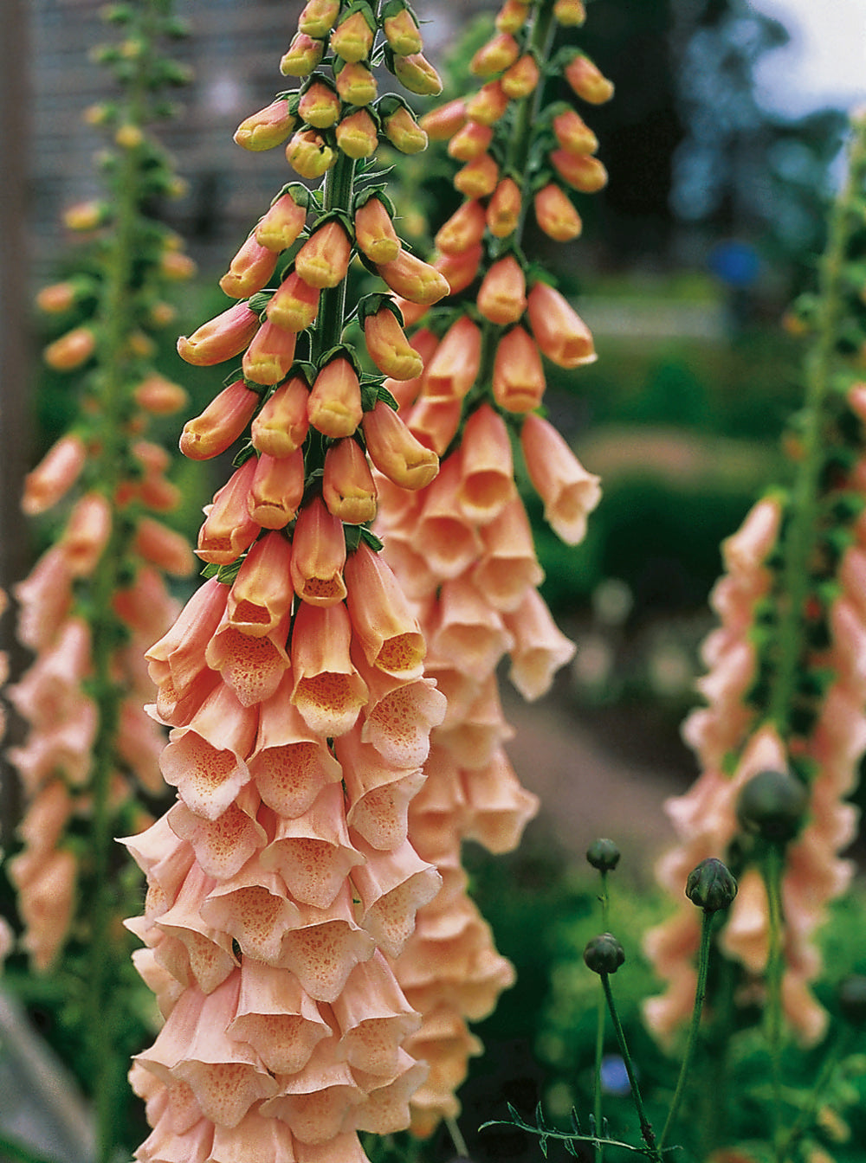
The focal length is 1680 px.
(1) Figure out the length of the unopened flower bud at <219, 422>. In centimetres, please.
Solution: 2.9 cm
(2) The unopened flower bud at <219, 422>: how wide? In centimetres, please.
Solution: 1.4 cm
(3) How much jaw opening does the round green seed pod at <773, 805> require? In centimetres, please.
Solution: 2.4 cm
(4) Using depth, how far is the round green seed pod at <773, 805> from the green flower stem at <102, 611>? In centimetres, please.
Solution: 43.6 cm
